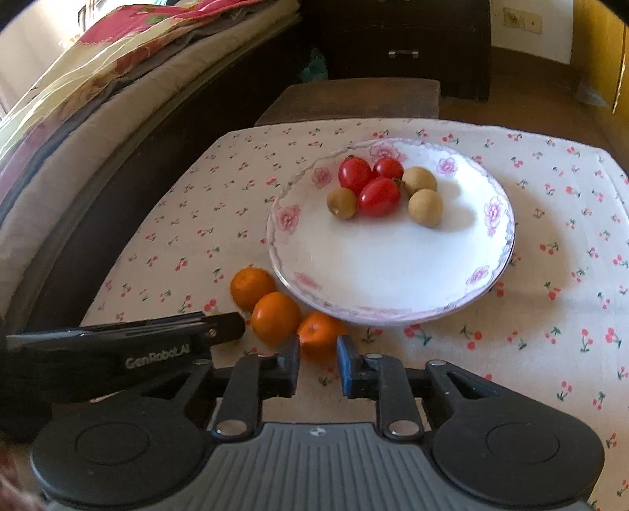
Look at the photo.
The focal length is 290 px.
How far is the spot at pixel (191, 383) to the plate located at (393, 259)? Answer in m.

Approximately 0.166 m

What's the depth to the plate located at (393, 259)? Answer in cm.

Approximately 20.7 cm

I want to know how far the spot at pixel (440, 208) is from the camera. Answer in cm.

Approximately 19.9 cm

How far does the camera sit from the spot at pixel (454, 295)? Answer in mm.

Approximately 159 mm

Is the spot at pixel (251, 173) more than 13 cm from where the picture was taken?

Yep

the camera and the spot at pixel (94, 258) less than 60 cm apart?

Yep

